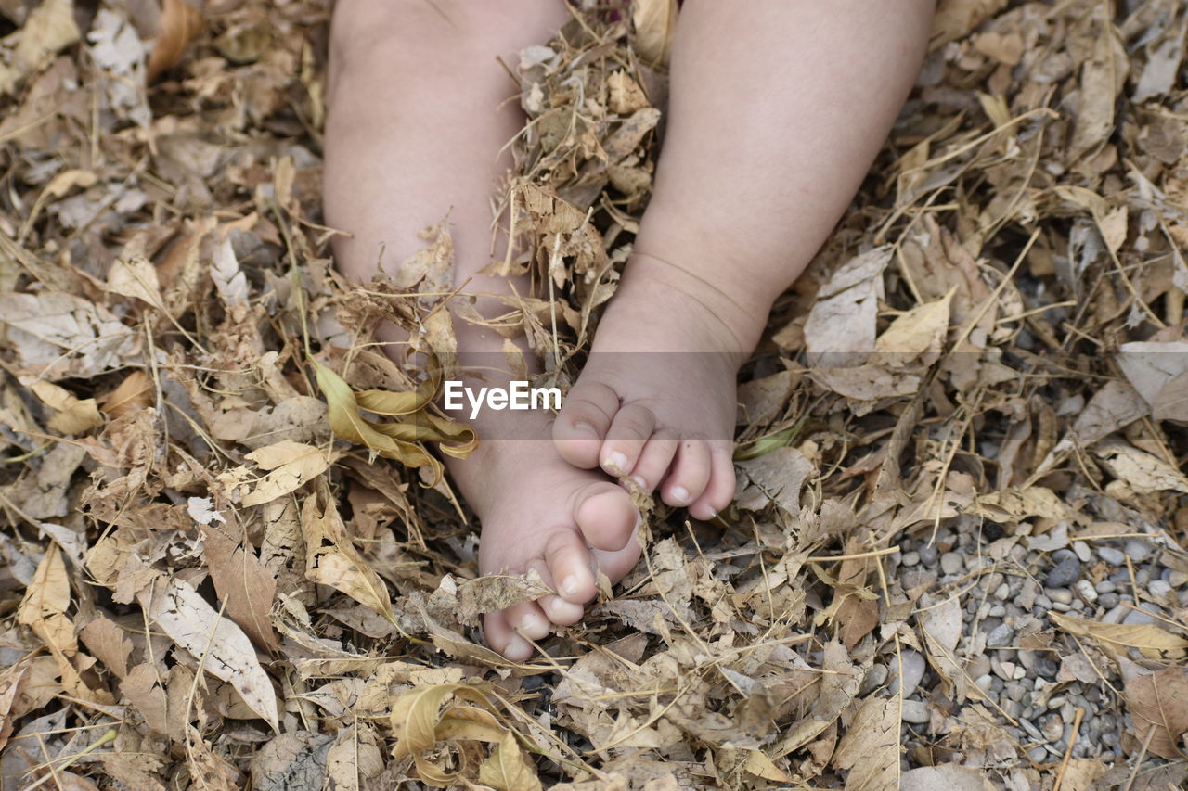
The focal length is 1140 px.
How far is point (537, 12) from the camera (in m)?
0.45
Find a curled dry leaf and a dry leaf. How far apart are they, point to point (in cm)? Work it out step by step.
Curled dry leaf: at (394, 430), depth ≈ 38.8 cm
Dry leaf: at (211, 642), depth ≈ 35.8 cm
Offset in the image plane ≈ 8.4 cm
Depth offset = 38.8 − 35.8 = 3.0 cm
Total distance = √(offset in the image plane² + depth offset²) = √(8.4² + 3.0²) = 8.9 cm
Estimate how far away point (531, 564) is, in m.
0.35
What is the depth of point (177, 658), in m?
0.36
